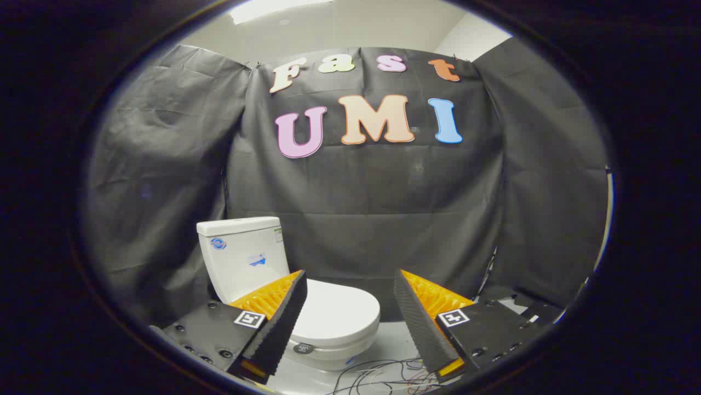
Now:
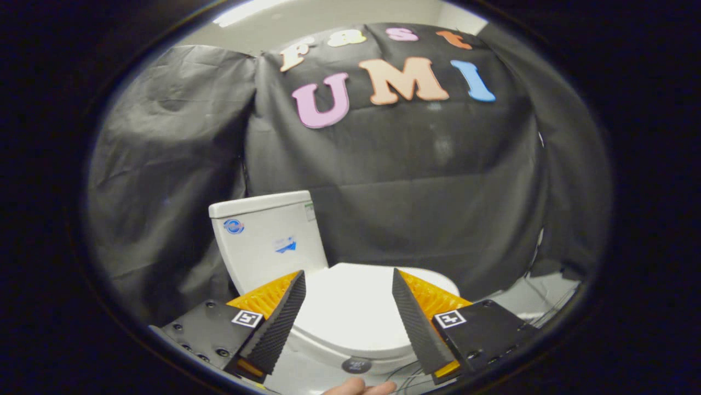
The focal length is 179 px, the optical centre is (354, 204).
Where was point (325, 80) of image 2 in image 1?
[306, 111]
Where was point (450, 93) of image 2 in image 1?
[417, 135]
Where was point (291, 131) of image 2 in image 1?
[269, 157]
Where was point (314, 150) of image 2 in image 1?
[287, 178]
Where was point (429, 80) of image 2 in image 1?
[400, 121]
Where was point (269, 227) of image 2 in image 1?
[245, 247]
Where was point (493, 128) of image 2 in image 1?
[452, 169]
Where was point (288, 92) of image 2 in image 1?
[272, 118]
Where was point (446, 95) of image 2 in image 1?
[411, 138]
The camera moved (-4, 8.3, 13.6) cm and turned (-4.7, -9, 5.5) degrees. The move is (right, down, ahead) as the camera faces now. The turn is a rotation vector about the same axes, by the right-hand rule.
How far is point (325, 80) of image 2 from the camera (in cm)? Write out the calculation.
Same point in image 1: (306, 111)
Lens distortion: too large to triangulate
Estimated depth ~ 66.1 cm
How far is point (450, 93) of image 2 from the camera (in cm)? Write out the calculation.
Same point in image 1: (417, 135)
Lens distortion: too large to triangulate
Estimated depth ~ 55.7 cm
